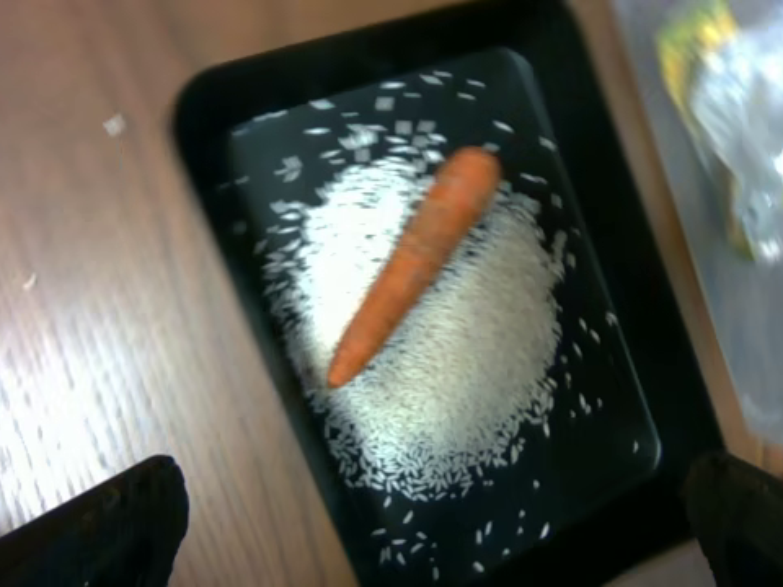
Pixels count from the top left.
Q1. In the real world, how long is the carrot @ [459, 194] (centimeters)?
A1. 12.1 cm

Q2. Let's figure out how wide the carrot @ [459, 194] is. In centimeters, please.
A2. 2.1 cm

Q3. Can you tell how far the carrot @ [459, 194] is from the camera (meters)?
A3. 0.240 m

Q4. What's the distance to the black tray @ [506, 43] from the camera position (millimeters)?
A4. 270 mm

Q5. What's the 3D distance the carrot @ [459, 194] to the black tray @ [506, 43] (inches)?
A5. 3.7 in

